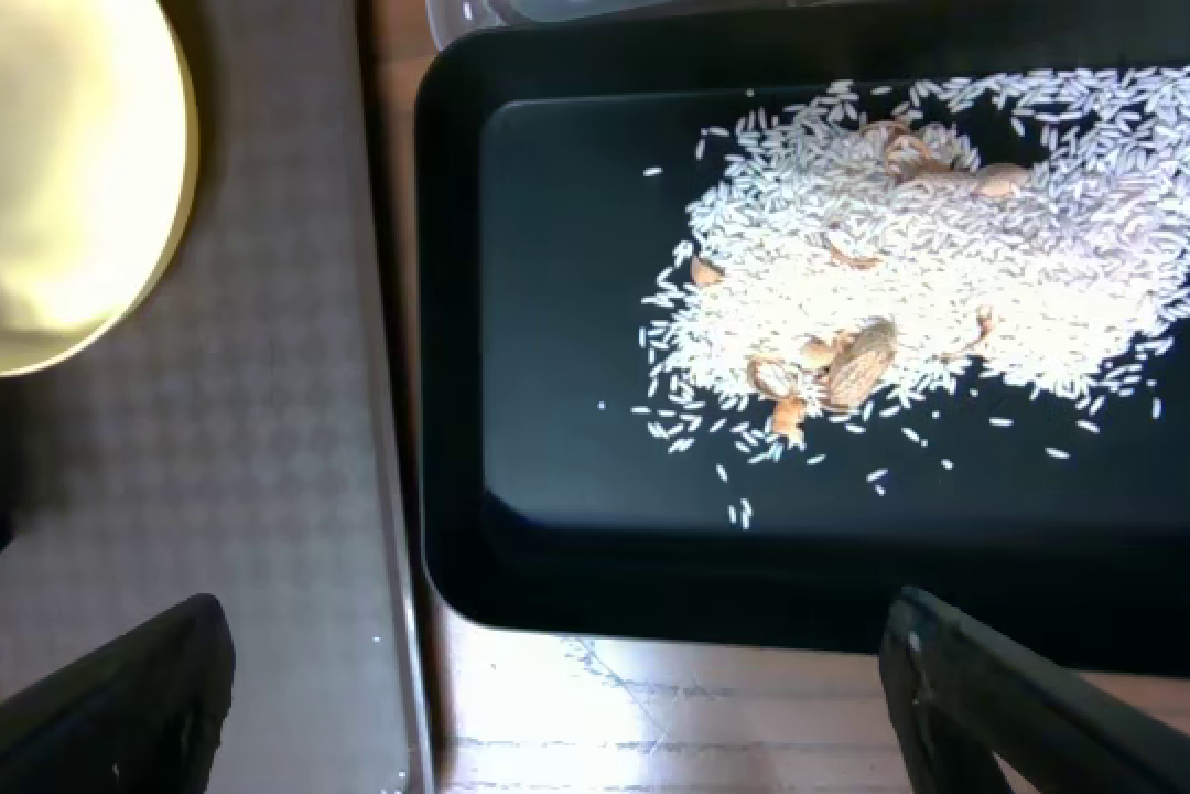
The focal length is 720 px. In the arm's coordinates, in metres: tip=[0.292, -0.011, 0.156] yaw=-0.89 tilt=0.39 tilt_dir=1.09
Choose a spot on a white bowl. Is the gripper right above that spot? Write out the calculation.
White bowl: at (23, 113)
Going straight down, the gripper lands at: (619, 457)
Offset right in the picture ≈ -0.236 m
Offset up in the picture ≈ 0.132 m
Picture right, in the arm's axes = (cos(yaw), sin(yaw)) = (cos(-0.89), sin(-0.89)) = (0.629, -0.777)
Picture up, in the arm's axes = (-sin(yaw), cos(yaw)) = (0.777, 0.629)
Move = offset right * picture right + offset up * picture up = -0.236 * (0.629, -0.777) + 0.132 * (0.777, 0.629) = (-0.046, 0.266) m
New position = tip + move = (0.292, -0.011) + (-0.046, 0.266) = (0.246, 0.255) m
Length of the move = sqrt((-0.046)^2 + 0.266^2) = 0.270 m
Lined up (within 0.02 m)? 0.270 >= 0.02, so no
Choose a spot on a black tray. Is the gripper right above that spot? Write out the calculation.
Black tray: at (1074, 550)
Going straight down, the gripper lands at: (619, 457)
Offset right in the picture ≈ 0.151 m
Offset up in the picture ≈ -0.027 m
Picture right, in the arm's axes = (cos(yaw), sin(yaw)) = (cos(-0.89), sin(-0.89)) = (0.629, -0.777)
Picture up, in the arm's axes = (-sin(yaw), cos(yaw)) = (0.777, 0.629)
Move = offset right * picture right + offset up * picture up = 0.151 * (0.629, -0.777) + (-0.027) * (0.777, 0.629) = (0.074, -0.134) m
New position = tip + move = (0.292, -0.011) + (0.074, -0.134) = (0.366, -0.145) m
Length of the move = sqrt(0.074^2 + (-0.134)^2) = 0.153 m
Lined up (within 0.02 m)? 0.153 >= 0.02, so no
